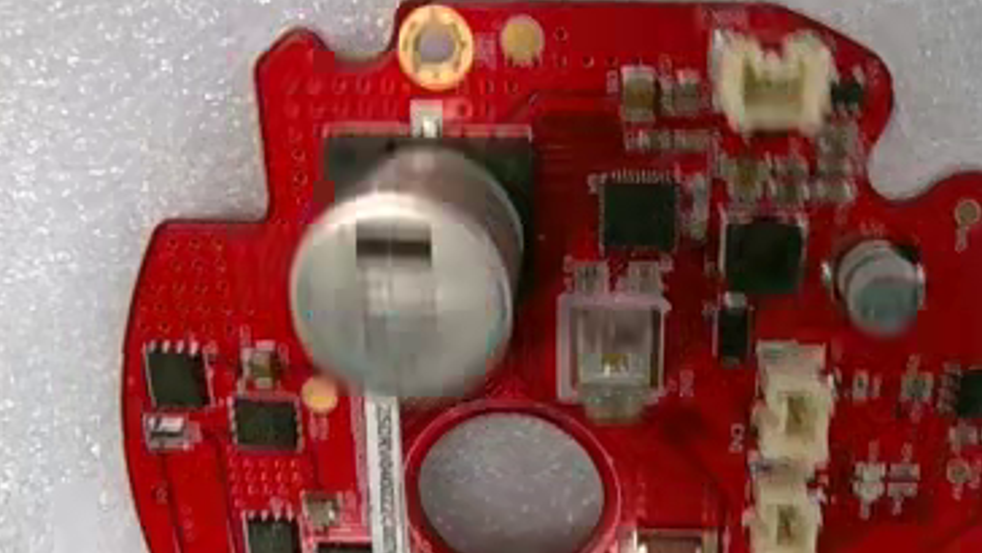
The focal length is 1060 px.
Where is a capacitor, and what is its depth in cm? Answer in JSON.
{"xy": [424, 273], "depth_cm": 7.6}
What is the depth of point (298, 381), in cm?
9.8
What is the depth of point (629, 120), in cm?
8.7
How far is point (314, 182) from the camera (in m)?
0.09
